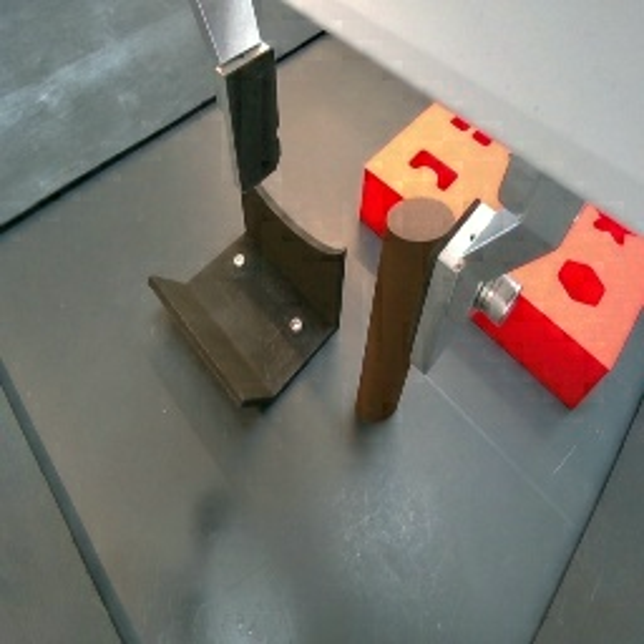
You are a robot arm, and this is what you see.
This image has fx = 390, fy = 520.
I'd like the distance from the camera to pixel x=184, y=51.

20.9 inches

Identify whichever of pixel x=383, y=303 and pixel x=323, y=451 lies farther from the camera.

Pixel x=323, y=451

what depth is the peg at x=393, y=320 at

8.7 inches

